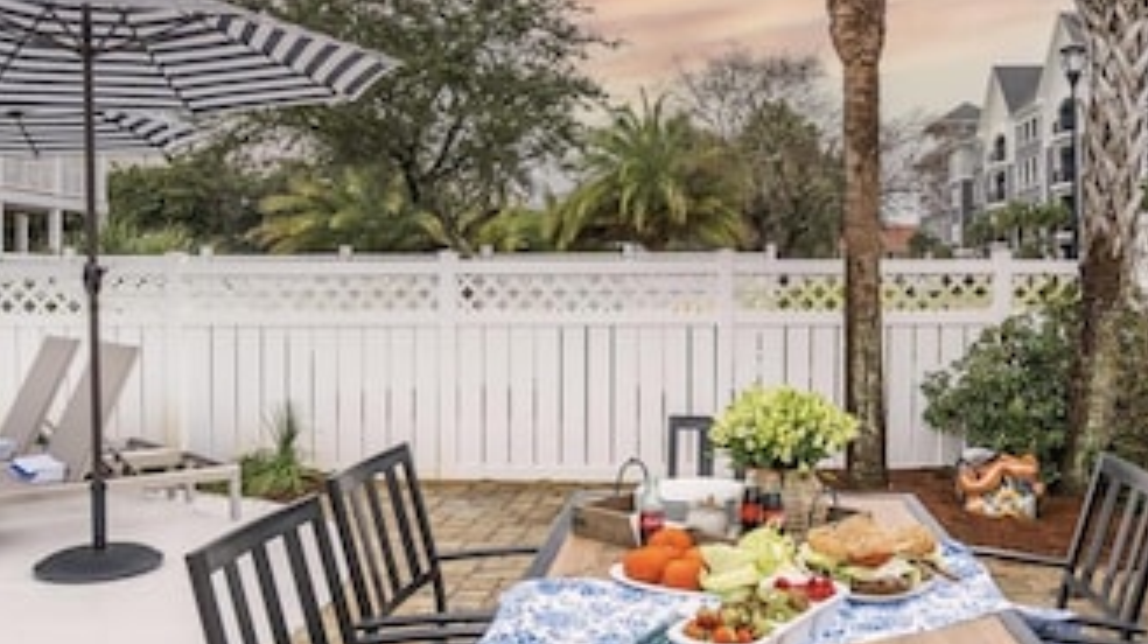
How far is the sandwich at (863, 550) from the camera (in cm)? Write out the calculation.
Endpoints: (804, 546), (939, 565)
Actual span ≈ 29.9 cm
Span in pixels = √((939 − 804)² + (565 − 546)²) = 136 px
Focal length ≈ 1140 px
Depth = focal length × actual span ÷ span in pixels = 1140 × 29.9 ÷ 136 = 250.6 cm
